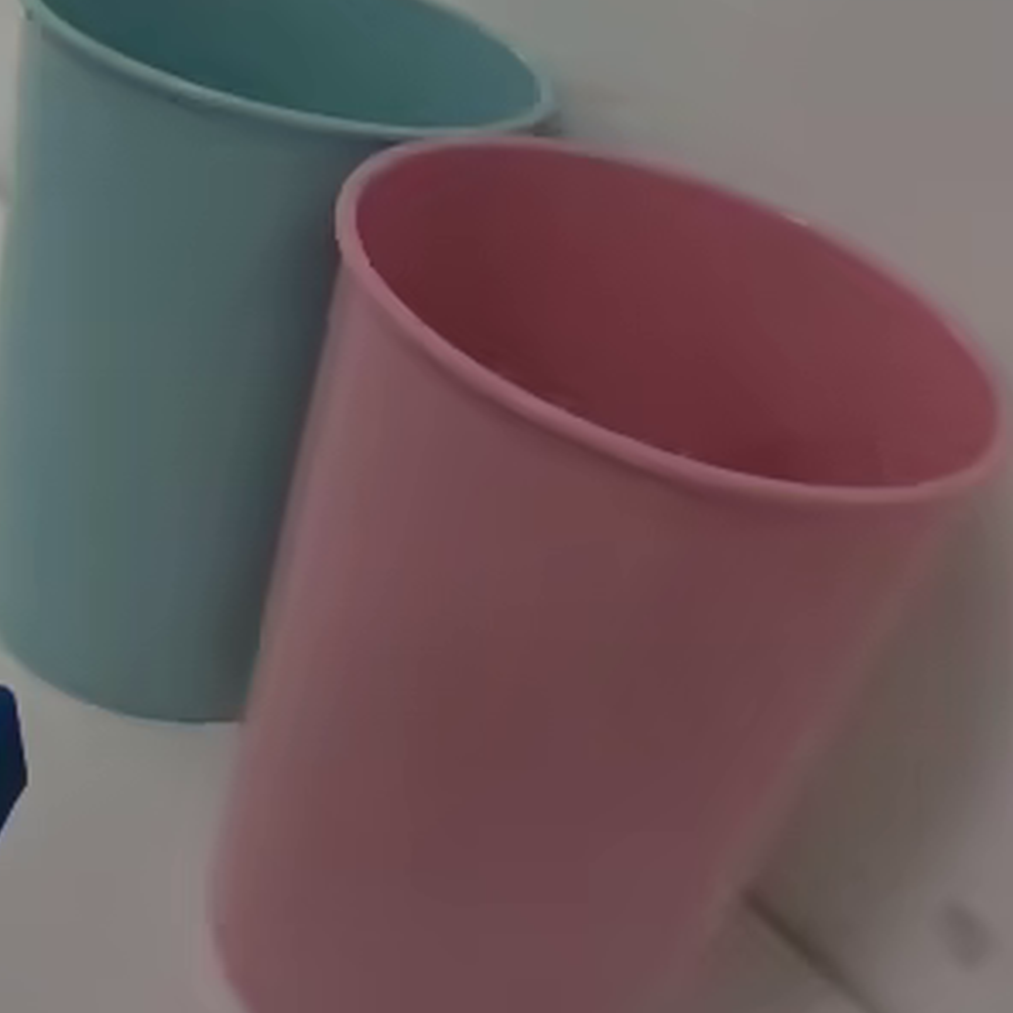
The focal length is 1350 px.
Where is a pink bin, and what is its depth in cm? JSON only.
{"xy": [604, 665], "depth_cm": 27.9}
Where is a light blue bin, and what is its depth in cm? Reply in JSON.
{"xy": [162, 357], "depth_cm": 38.5}
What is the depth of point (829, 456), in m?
0.375
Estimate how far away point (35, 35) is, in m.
0.367
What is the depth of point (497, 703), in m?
0.289
